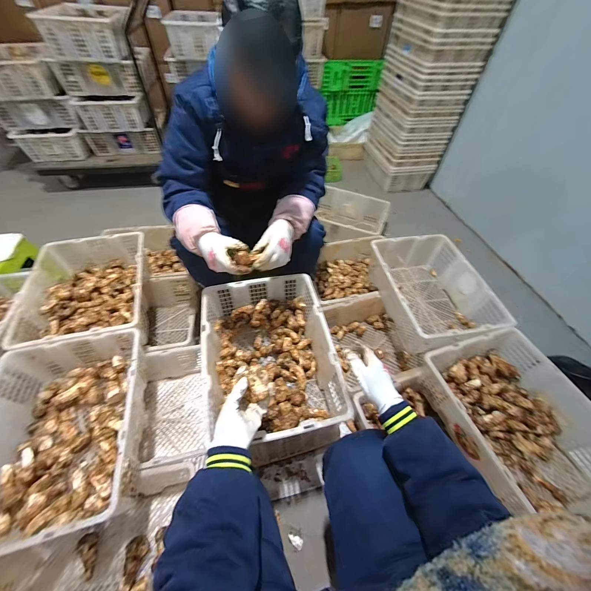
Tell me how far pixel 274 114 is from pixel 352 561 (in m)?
0.955

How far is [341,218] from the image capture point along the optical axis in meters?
1.780

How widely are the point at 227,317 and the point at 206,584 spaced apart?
686mm

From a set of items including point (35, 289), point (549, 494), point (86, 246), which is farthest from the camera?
point (86, 246)

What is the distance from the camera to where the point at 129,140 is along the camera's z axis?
1788mm

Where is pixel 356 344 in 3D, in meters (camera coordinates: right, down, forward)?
(0.145, 0.116, 0.627)

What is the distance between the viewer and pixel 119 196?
2.338 m

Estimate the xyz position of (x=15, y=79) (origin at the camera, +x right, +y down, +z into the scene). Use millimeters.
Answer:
(-1580, -1222, 1497)

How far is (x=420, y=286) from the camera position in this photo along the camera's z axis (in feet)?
3.990

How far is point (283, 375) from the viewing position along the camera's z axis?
2.701 feet

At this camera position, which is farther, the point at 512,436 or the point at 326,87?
the point at 326,87

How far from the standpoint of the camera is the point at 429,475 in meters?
0.417

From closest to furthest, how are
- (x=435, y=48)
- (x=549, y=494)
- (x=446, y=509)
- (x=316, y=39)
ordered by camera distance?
(x=446, y=509), (x=549, y=494), (x=435, y=48), (x=316, y=39)

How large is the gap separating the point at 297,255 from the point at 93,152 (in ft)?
6.109

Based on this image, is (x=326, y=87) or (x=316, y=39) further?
(x=326, y=87)

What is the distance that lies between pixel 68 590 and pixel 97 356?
0.608 m

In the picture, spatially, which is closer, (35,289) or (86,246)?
(35,289)

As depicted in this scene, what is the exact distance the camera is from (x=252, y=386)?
543 mm

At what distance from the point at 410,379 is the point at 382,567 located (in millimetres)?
597

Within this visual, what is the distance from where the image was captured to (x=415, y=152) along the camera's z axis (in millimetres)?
1848

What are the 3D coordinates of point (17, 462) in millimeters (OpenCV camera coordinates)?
(-739, 446, 706)

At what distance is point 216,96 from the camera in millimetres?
697

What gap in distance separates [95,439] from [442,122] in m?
2.301
